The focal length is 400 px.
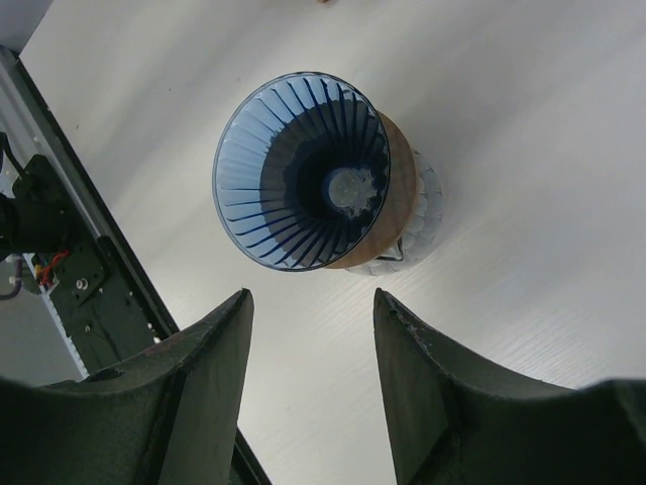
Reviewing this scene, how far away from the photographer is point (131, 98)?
1.475 ft

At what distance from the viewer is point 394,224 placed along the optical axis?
0.220 metres

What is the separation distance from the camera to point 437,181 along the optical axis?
12.38 inches

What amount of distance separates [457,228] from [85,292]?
1.377 feet

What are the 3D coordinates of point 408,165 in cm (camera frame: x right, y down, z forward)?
(4.7, -4.5, 22.0)

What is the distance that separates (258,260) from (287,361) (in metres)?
0.202

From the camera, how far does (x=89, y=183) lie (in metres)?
0.479

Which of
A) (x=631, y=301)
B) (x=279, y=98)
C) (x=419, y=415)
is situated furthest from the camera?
(x=631, y=301)

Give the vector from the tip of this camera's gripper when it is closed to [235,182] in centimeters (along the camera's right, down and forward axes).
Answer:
(-4.3, -5.4, 6.4)

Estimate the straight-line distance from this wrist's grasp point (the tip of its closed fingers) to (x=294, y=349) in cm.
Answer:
23.2

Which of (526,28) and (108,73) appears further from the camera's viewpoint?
(108,73)

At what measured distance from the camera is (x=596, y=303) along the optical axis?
0.897ft

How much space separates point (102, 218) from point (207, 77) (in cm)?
21.1

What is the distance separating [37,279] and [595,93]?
2.027 ft

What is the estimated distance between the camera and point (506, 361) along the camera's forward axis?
0.971 ft

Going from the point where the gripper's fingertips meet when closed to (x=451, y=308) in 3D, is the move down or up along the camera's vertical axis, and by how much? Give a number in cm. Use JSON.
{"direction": "down", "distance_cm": 2.9}

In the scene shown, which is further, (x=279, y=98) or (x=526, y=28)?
(x=526, y=28)

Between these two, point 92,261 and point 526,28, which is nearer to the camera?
point 526,28

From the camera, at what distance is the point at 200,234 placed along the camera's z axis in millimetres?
411

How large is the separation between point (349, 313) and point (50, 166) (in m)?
0.426

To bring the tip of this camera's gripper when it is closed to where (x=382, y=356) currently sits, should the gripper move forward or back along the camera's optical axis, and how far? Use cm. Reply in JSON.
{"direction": "back", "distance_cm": 2.0}

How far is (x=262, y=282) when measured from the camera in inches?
14.97

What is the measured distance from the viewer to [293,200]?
245 mm

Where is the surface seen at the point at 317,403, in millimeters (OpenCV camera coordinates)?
(-5, 143, 358)

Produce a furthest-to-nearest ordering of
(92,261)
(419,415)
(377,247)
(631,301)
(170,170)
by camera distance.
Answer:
(92,261), (170,170), (631,301), (377,247), (419,415)

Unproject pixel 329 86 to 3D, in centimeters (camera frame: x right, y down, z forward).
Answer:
(0.3, -7.6, 18.8)

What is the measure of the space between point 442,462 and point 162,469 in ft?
0.159
